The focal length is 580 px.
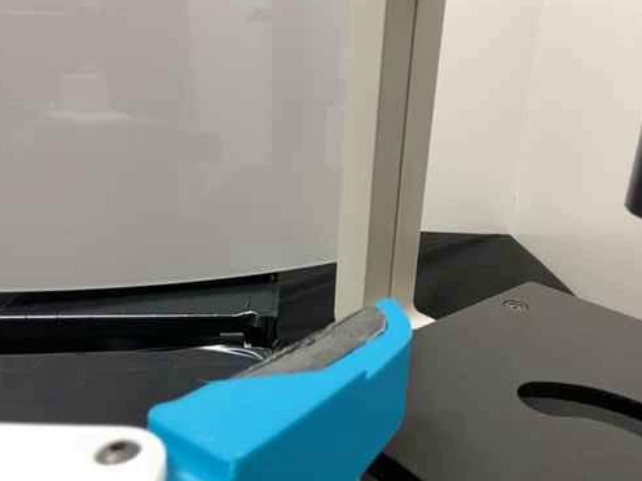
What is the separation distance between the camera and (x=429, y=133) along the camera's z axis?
30.9 cm

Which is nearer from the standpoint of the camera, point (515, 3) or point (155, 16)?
point (155, 16)

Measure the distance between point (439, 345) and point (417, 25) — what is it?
15.7 cm

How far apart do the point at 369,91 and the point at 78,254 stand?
244 mm

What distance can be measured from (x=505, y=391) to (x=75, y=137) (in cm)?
30.2

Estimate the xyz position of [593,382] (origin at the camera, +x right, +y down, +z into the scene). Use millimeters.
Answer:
(122, 63, 259)

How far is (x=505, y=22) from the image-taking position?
37.70 inches

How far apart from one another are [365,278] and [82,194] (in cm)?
21.0

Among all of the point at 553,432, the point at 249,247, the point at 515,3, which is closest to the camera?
the point at 553,432

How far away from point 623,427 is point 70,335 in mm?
332

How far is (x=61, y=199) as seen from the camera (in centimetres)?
39.3

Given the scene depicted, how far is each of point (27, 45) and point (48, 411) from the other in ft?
0.71

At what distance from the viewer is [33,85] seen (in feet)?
1.19

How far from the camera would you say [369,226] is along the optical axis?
0.981 feet

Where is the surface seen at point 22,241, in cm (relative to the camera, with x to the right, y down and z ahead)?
(-19.7, 0.0, 39.2)

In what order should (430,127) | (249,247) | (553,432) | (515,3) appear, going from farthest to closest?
(515,3) > (249,247) > (430,127) > (553,432)

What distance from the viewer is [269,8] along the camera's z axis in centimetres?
39.7

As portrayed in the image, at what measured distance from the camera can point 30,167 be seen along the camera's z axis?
0.38 metres

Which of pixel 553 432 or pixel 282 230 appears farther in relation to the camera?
pixel 282 230

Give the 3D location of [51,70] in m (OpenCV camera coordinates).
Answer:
(-0.165, -0.104, 0.363)

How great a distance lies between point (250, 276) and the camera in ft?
1.57

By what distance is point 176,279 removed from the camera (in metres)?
0.44
